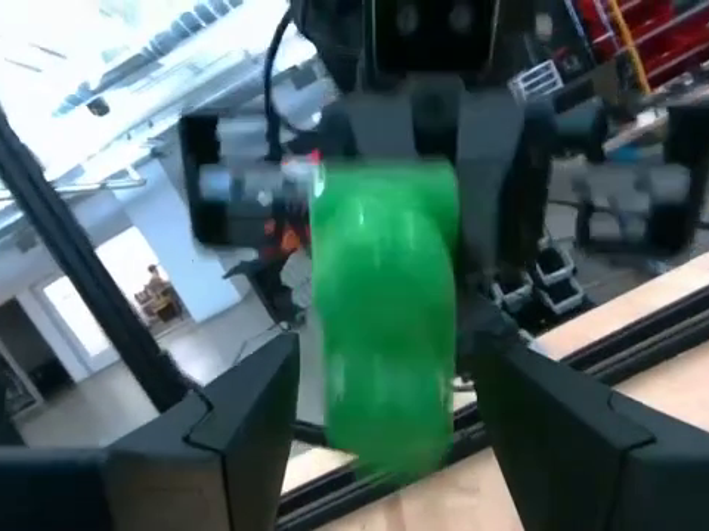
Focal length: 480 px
- camera-to-pixel (631, 160) distance: 17.6 cm
- the brick at (378, 295) z distance from camera: 9.1 cm
- camera depth of pixel (542, 272): 220.6 cm
- pixel (347, 58) camera distance: 23.5 cm
- pixel (347, 58)–the brick at (378, 295) distance: 18.0 cm
- estimated depth of pixel (104, 30): 343.3 cm
